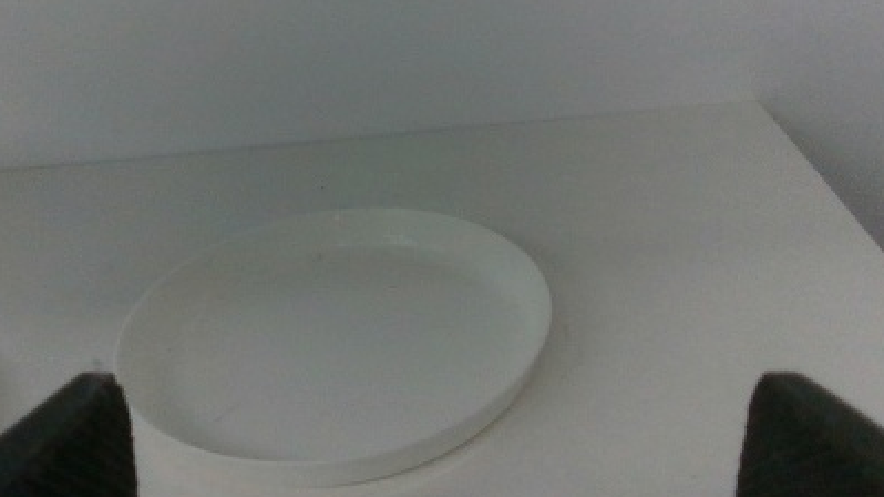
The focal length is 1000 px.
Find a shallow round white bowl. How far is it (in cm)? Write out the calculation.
Position in the image: (337, 333)
Edges: (116, 370), (550, 327)
Span in pixels = √((550 − 116)² + (370 − 327)²) = 436 px
True span ≈ 18.3 cm
Depth = focal length × true span ÷ span in pixels = 1000 × 18.3 ÷ 436 = 42.0 cm
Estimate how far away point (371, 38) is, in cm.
62.1
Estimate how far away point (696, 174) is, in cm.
55.9
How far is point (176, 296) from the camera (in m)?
0.47
